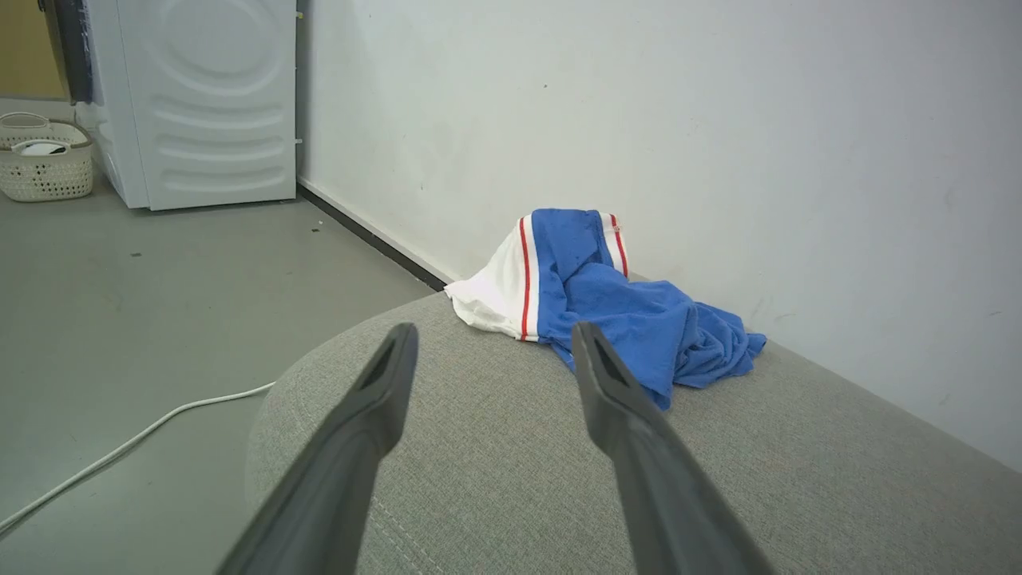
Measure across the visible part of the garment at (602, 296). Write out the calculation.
Physical size ≈ 28.3 cm
Opposite edges: (497, 250), (752, 364)
Size in the image = sqrt((752 - 497)^2 + (364 - 250)^2) = 279 px
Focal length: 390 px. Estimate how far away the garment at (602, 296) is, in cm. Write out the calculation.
Distance = focal length * physical size / size in the image = 390 * 28.3 / 279 = 39.6 cm
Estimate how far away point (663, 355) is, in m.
0.301
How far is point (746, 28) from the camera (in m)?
0.551
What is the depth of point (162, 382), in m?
0.702
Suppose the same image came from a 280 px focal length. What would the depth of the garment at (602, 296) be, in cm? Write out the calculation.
Distance = focal length * physical size / size in the image = 280 * 28.3 / 279 = 28.4 cm
